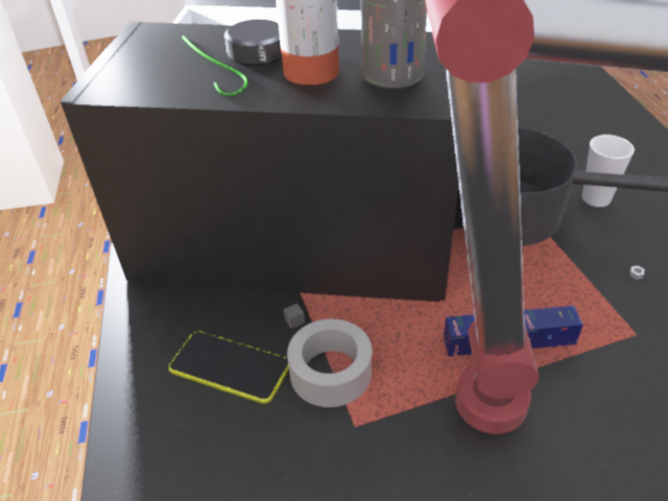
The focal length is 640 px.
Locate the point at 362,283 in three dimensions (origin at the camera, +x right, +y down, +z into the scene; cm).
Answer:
(4.5, 5.1, 97.6)

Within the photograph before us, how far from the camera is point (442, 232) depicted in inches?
34.90

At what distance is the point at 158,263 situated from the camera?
39.48 inches

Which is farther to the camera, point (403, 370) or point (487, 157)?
point (403, 370)

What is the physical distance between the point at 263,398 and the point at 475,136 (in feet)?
1.603

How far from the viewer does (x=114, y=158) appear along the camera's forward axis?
0.873 m

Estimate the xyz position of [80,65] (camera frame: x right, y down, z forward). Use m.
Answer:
(-1.018, -0.747, 2.612)

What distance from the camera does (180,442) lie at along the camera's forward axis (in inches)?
32.46

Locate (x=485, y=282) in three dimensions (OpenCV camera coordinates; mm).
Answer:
(158, 33, 654)

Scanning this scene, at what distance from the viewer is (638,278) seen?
1001 mm

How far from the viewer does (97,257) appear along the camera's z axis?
7.242ft

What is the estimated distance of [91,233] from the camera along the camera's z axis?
230.3 centimetres

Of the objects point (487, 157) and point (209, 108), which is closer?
point (487, 157)

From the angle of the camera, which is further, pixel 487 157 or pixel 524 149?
pixel 524 149

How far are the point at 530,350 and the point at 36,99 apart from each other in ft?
7.337

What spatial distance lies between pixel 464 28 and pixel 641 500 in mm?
601

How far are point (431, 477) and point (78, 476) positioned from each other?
1.161 m

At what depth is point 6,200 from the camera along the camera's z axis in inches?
94.34

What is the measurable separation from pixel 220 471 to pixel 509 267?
0.436 meters

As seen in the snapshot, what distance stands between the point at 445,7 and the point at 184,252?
2.075ft

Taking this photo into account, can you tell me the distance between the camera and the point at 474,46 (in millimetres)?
465

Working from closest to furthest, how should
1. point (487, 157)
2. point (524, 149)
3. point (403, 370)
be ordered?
point (487, 157) < point (403, 370) < point (524, 149)

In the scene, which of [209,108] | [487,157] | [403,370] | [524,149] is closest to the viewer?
[487,157]
